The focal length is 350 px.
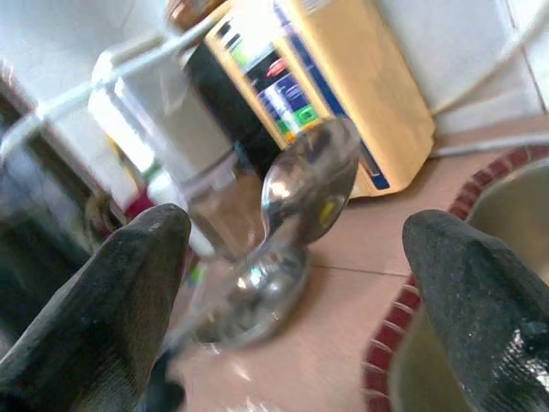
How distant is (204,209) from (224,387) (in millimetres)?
241

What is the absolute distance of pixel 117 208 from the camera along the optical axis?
687mm

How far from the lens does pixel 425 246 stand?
87 millimetres

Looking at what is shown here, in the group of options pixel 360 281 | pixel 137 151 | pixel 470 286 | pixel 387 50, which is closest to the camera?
pixel 470 286

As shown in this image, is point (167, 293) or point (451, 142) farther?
point (451, 142)

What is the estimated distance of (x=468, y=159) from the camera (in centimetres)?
39.5

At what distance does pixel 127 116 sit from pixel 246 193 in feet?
0.683

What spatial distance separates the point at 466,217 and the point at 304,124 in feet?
0.654

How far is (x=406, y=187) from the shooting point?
15.24 inches

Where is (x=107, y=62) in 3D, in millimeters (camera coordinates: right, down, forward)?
(-217, -182, 450)

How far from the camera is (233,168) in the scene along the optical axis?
50.6 cm

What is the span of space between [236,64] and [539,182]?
1.152 feet

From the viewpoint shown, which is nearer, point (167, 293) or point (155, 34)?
point (167, 293)

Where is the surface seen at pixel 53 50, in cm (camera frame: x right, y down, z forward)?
(-49.6, -34.0, 77.4)

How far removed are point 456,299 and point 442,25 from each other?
1.418 ft

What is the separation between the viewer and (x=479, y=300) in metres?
0.066

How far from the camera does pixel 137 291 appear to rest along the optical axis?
65mm

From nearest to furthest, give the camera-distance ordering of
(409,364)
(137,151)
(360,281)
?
1. (409,364)
2. (360,281)
3. (137,151)

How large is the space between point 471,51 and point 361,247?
0.264m

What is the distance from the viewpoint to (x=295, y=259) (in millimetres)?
400

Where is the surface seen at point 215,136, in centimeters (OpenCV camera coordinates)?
(-8.7, -9.7, 51.9)

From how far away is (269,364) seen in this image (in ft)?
1.035

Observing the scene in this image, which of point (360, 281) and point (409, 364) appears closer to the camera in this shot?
point (409, 364)
